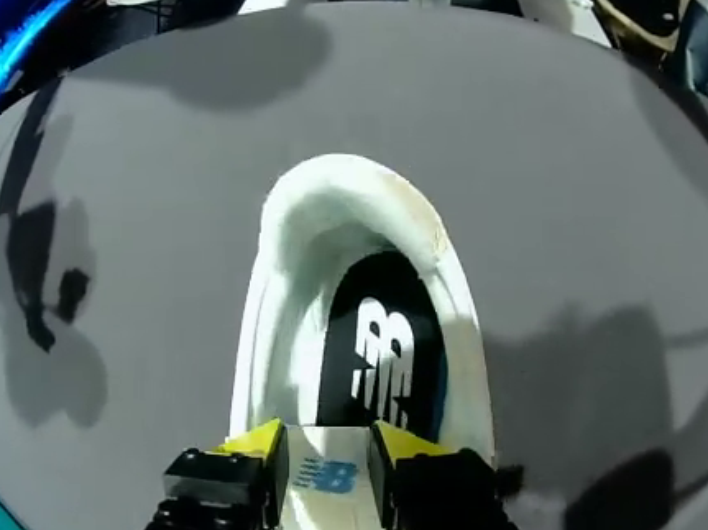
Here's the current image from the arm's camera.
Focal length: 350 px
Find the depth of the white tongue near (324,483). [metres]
0.116 metres.
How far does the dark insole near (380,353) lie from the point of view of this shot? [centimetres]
14.1 centimetres.
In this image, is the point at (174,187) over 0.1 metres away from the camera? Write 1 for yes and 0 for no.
1
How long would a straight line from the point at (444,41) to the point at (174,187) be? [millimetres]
242 millimetres.
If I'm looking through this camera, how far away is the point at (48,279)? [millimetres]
232 millimetres.
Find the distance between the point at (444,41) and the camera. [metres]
0.237 metres.
